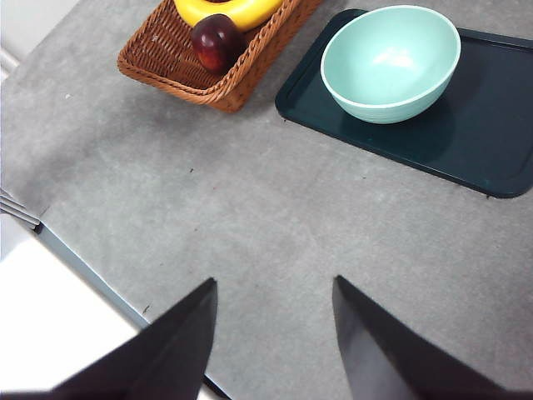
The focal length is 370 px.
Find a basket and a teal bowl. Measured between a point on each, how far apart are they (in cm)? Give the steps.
Basket: pixel (158, 57), depth ~ 50.2 cm
Teal bowl: pixel (387, 66), depth ~ 39.2 cm
Difference across the image ~ 27.6 cm
Depth difference = 50.2 - 39.2 = 11.0 cm
Total distance = sqrt(difference across the image**2 + depth difference**2) = sqrt(27.6**2 + 11.0**2) = 29.7 cm
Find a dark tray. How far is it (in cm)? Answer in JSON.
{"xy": [472, 139], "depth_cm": 33.6}
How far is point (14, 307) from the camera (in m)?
0.428
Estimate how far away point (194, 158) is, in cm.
44.0
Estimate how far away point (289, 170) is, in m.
0.389
